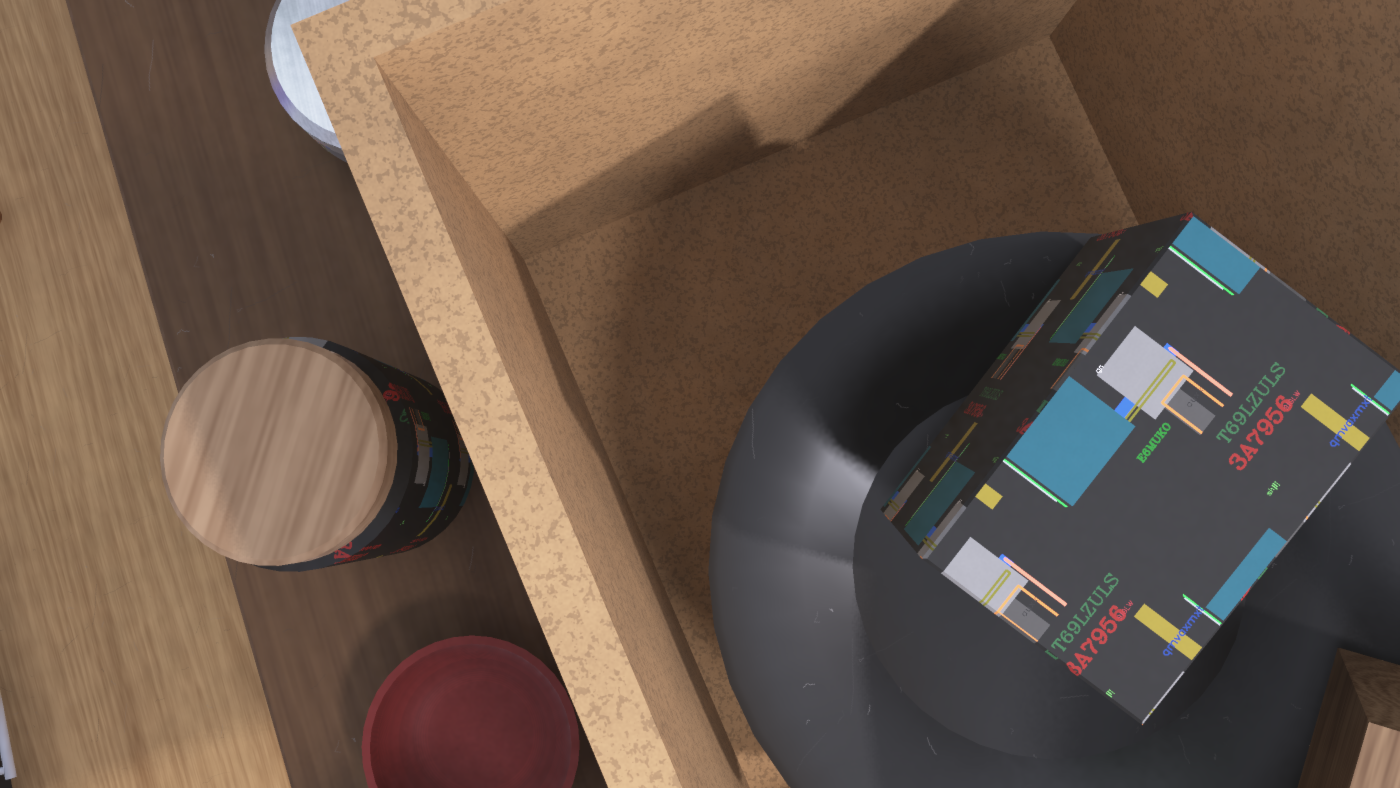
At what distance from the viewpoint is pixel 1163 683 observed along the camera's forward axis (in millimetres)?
269

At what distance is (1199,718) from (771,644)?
131mm

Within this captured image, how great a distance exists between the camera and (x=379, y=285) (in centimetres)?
46.9

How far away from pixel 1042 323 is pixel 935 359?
0.162ft

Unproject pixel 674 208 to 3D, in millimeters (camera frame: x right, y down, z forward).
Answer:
(-10, -75, 469)

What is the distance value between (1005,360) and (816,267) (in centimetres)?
15.0

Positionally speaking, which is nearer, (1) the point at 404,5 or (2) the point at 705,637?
(1) the point at 404,5

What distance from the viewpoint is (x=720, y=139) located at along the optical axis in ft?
1.379

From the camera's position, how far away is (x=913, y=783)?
1.196 feet

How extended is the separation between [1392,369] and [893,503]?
0.128 m

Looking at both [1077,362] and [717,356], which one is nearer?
[1077,362]

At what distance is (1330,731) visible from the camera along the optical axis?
305mm

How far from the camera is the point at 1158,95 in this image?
41.3 centimetres

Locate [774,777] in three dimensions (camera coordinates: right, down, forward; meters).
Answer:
(0.029, 0.148, 0.450)

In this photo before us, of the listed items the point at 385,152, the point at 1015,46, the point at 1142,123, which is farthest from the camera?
the point at 1015,46

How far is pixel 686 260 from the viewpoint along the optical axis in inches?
18.40

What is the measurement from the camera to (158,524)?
1.356 meters

